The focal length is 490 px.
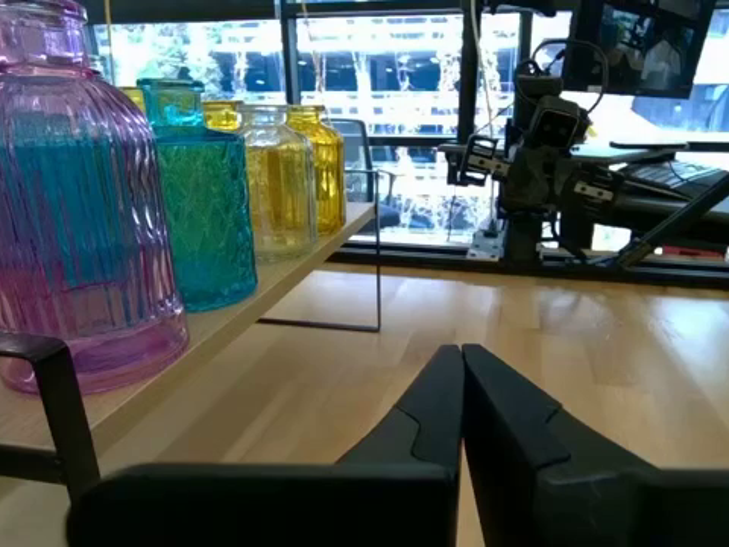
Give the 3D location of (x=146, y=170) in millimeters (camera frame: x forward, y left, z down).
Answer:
(232, 98, -46)

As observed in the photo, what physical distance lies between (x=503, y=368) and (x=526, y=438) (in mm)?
27

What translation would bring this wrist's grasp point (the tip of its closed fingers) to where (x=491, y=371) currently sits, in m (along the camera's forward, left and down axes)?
(-0.021, -0.002, -0.003)

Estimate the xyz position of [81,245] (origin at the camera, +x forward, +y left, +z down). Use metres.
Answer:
(0.215, 0.117, -0.012)

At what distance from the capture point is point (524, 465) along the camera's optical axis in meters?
0.061

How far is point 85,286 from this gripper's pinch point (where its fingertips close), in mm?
177

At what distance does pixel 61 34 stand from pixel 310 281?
0.514 metres

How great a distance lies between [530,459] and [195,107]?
0.292 m

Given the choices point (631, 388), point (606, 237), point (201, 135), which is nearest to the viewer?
point (201, 135)

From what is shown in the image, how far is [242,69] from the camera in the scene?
1808 millimetres

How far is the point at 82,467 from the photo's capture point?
0.180 meters

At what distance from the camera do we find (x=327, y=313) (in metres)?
0.608

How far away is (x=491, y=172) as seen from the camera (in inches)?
22.23

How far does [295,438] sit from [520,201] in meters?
0.358

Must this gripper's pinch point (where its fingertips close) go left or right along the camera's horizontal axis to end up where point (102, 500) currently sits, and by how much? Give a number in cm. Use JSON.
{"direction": "left", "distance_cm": 4.0}

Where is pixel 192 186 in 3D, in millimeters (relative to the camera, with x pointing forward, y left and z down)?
(270, 90, -46)

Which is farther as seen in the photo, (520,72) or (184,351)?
(520,72)

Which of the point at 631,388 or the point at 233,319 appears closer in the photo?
the point at 233,319

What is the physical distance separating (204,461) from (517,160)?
1.411ft

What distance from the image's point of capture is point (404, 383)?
0.448 meters

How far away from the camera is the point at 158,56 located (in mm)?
1848

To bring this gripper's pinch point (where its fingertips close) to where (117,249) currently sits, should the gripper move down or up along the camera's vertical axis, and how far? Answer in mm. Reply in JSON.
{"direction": "up", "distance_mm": 30}

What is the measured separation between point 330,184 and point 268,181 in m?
0.101

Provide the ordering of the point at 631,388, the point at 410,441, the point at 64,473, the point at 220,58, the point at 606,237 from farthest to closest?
the point at 220,58
the point at 606,237
the point at 631,388
the point at 64,473
the point at 410,441

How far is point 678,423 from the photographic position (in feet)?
1.219

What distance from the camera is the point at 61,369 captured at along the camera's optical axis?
7.05 inches

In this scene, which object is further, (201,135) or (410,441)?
(201,135)
